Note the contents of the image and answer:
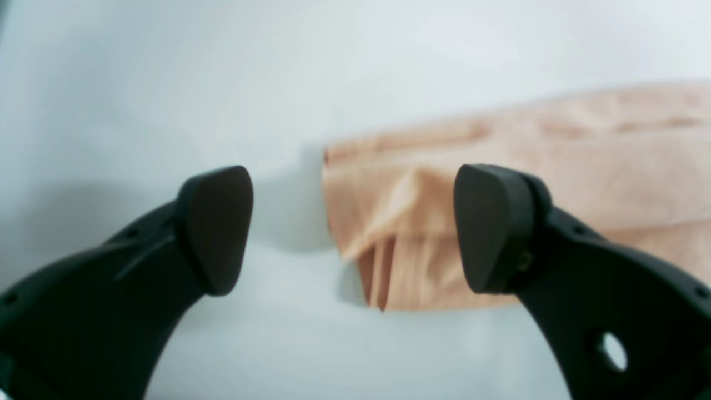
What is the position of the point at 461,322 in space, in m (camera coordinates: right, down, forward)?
(0.065, 0.077, 0.195)

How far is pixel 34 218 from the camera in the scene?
199mm

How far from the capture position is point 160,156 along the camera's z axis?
198 millimetres

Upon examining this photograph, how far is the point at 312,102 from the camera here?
19.8 centimetres

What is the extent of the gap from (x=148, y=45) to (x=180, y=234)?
19.7 centimetres

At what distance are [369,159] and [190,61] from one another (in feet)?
0.446

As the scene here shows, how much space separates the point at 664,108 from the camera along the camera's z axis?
0.183m

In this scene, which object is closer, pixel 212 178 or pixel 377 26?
pixel 212 178

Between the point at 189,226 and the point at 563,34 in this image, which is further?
the point at 563,34

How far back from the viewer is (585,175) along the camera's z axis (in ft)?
0.596

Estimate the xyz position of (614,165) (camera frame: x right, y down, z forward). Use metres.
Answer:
(0.153, -0.023, 0.181)

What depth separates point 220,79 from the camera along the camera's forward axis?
0.199 metres

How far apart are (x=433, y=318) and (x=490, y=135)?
123mm

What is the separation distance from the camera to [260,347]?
0.201 m

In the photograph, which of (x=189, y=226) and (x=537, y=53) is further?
(x=537, y=53)

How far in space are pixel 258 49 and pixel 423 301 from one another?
19.5cm

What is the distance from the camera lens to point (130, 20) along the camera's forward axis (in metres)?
0.200

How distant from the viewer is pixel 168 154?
0.198 m

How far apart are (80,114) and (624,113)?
1.155 ft

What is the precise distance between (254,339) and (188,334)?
0.045m

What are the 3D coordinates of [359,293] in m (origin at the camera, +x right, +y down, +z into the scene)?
(-0.001, 0.059, 0.199)
